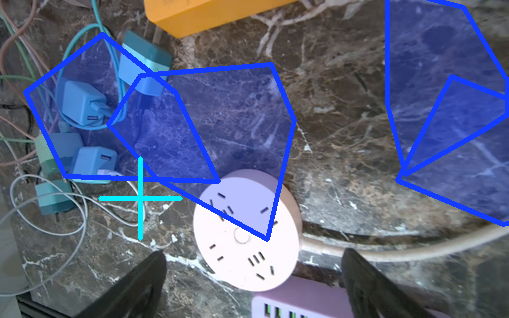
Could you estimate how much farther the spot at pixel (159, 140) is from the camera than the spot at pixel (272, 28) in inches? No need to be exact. 2
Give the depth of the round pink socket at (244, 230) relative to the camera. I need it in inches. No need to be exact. 6
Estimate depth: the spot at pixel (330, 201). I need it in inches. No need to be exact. 6
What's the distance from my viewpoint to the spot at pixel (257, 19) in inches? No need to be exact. 6
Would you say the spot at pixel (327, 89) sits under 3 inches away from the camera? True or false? false
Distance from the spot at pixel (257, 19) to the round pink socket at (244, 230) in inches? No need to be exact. 7
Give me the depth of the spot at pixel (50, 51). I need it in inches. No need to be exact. 10
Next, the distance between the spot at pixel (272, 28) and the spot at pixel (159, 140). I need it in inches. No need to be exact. 6
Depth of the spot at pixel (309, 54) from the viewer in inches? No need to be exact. 6
